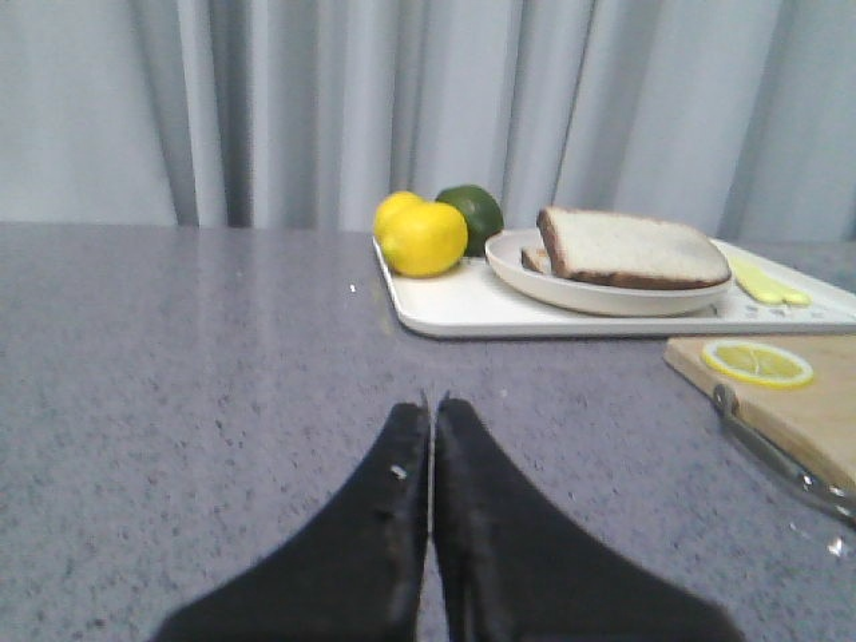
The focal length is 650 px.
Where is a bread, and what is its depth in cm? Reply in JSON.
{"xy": [605, 248], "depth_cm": 50.1}
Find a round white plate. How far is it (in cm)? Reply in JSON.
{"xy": [583, 297], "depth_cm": 46.4}
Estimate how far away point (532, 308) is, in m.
0.49
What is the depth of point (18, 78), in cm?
64.0
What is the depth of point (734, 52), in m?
0.75
